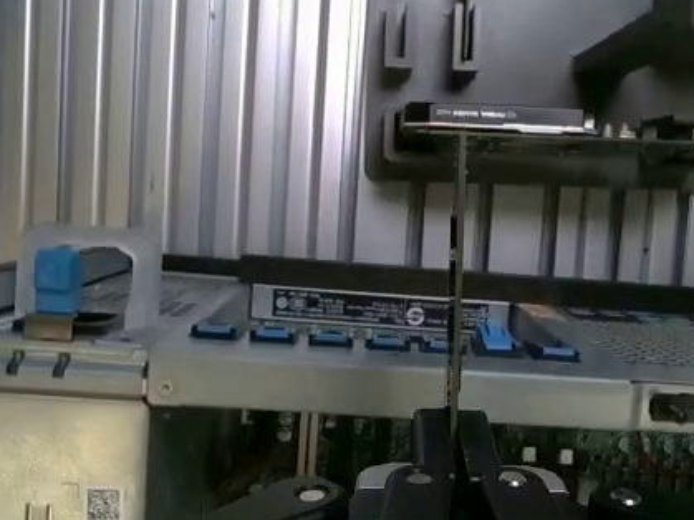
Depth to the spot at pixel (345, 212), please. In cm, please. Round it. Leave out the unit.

37

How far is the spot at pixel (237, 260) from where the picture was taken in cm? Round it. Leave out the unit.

37

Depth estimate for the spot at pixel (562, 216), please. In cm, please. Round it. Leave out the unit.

37

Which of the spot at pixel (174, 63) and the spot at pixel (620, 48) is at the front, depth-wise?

spot at pixel (620, 48)

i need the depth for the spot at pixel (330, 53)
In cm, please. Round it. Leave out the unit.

37

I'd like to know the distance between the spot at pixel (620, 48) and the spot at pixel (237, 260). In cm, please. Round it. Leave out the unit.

23

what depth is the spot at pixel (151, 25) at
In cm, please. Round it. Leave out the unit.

37

